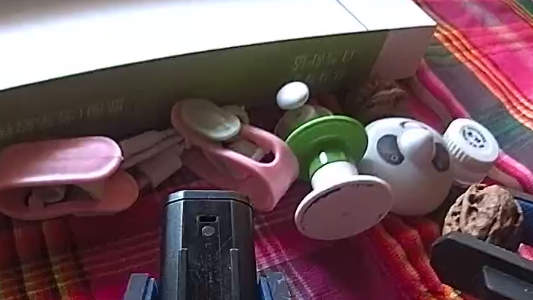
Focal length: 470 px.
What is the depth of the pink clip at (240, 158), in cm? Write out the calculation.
Physical size ~ 4.7 cm
Opposite edges: (172, 119), (289, 186)
Size in pixels = sqrt((289 - 172)**2 + (186 - 119)**2) = 135 px
Distance from the camera = focal length * physical size / size in pixels = 470 * 4.7 / 135 = 16.4 cm
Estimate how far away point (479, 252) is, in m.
0.12
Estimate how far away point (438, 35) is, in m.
0.27
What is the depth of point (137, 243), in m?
0.15
